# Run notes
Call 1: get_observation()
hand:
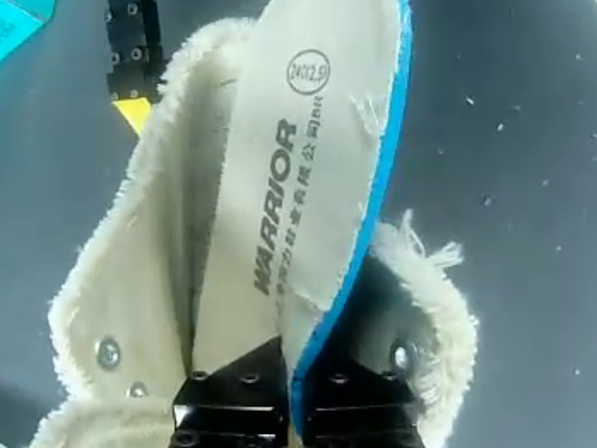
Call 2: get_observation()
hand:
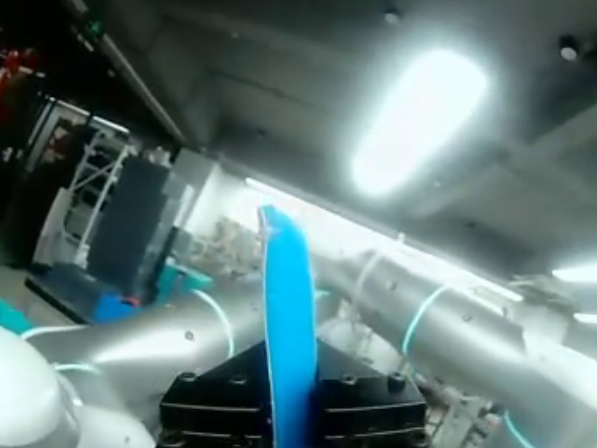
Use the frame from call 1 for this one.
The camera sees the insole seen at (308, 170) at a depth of 9 cm.
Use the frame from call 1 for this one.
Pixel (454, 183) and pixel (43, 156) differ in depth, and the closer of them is pixel (454, 183).
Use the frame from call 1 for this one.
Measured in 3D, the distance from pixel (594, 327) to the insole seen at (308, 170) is 17 cm.
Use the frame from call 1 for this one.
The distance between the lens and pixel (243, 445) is 7 cm.
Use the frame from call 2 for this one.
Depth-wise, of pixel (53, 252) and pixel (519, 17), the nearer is pixel (519, 17).
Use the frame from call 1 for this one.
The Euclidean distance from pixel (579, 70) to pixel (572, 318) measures 13 cm.
